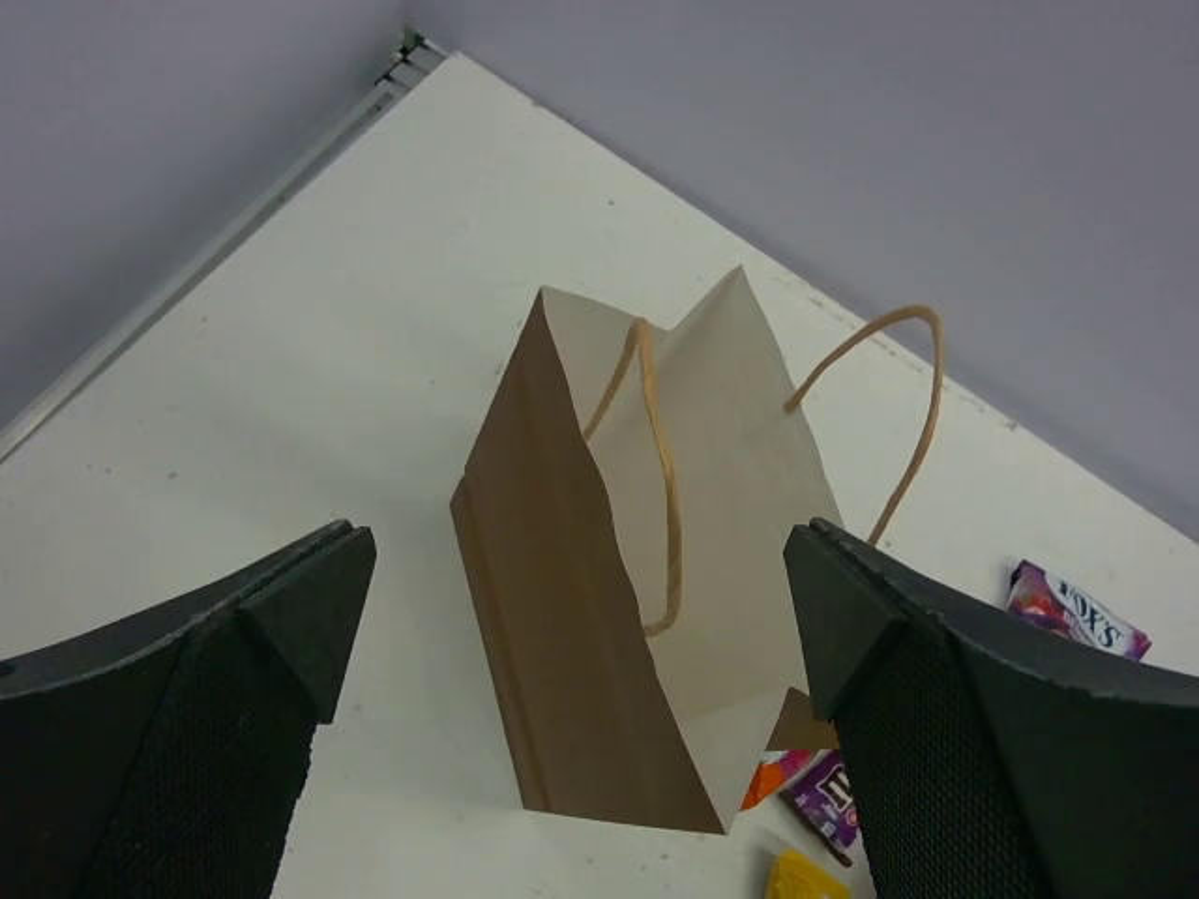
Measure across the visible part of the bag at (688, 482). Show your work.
Actual size ≈ 24.2 cm
Edges: (617, 821), (733, 273)
Apparent size = sqrt((733 - 617)^2 + (821 - 273)^2) = 560 px
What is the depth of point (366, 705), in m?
0.453
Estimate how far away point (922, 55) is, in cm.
52.2
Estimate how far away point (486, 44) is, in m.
0.673
